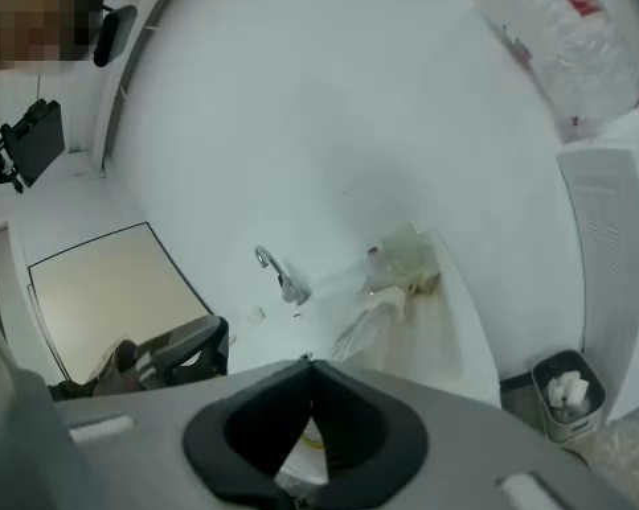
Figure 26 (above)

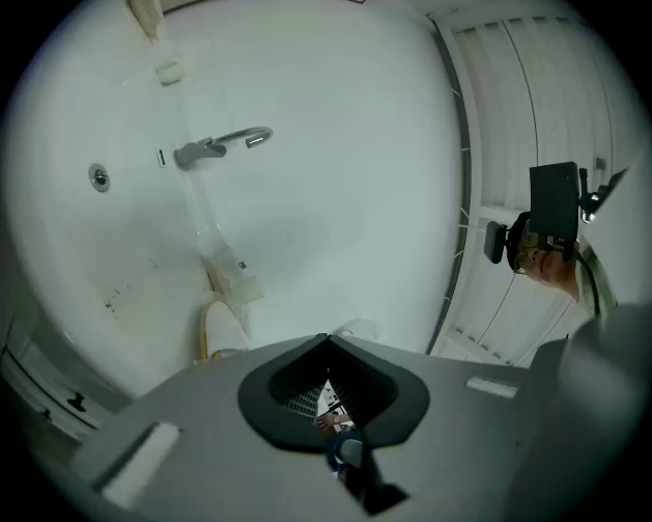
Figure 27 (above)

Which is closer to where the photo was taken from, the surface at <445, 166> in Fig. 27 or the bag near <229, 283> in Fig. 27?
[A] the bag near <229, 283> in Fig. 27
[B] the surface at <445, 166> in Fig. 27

[A]

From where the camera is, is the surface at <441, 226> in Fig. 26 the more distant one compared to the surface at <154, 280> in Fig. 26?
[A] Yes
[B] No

[B]

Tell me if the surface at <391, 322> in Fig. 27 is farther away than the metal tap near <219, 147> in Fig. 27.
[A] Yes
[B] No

[A]

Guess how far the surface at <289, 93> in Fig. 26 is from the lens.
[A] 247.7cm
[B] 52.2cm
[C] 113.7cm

[B]

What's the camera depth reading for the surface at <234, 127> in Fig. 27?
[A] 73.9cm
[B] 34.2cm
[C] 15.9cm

[B]

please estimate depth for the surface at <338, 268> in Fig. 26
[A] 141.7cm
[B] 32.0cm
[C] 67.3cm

[C]

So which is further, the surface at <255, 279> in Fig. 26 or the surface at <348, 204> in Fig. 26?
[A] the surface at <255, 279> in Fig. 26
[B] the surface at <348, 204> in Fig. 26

[A]

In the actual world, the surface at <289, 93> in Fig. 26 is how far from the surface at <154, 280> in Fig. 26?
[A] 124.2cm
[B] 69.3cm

[A]

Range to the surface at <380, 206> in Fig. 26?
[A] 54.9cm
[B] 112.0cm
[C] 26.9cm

[A]

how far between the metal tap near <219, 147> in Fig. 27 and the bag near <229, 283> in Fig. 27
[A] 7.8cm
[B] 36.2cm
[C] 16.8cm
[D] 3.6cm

[B]

